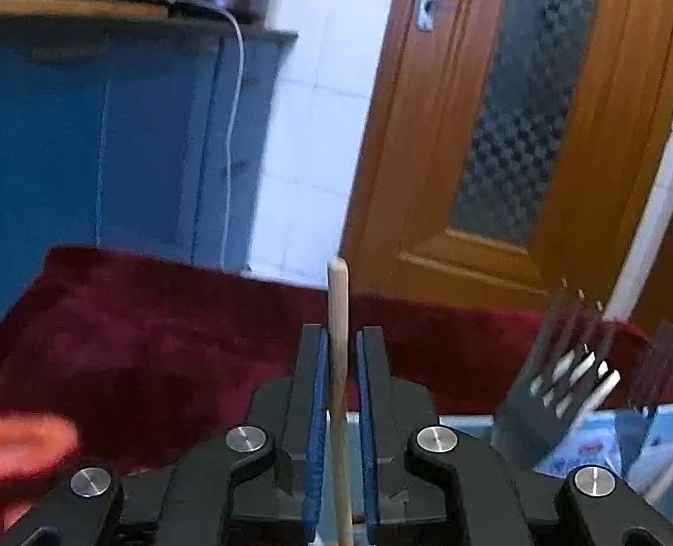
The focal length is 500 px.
From the lens, the spot at (592, 103) is about 1.206 metres away.
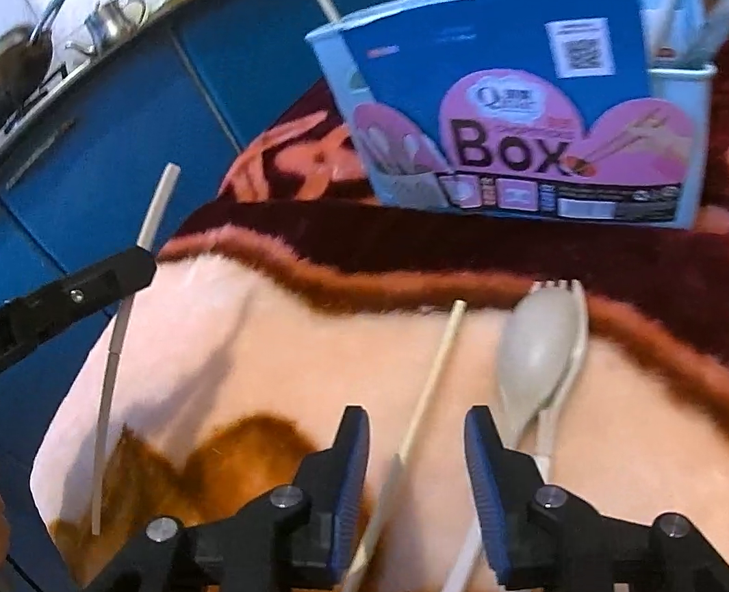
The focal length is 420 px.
From the lens, the spot at (658, 420) is about 0.112 metres away.
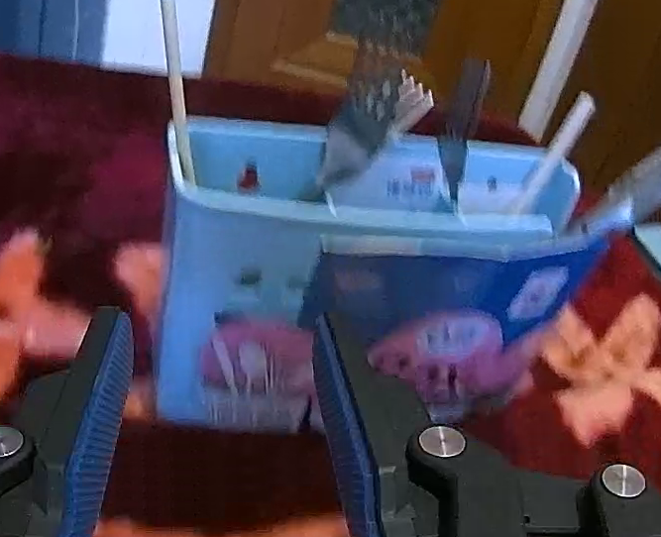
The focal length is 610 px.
From the lens, the spot at (387, 485) is about 0.079 metres away.
